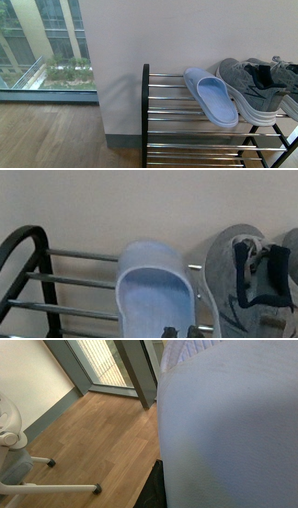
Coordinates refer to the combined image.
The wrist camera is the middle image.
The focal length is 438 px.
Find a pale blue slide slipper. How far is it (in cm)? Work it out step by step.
Position in the image: (153, 313)
Opposite edges: (118, 315), (195, 311)
Size in pixels = sqrt((195 - 118)^2 + (315 - 311)^2) = 77 px
Actual size: about 8.8 cm
Depth = focal length * actual size / size in pixels = 438 * 8.8 / 77 = 50.1 cm
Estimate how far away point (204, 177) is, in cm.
56.9
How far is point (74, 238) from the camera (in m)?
0.652
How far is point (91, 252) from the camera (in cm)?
66.1
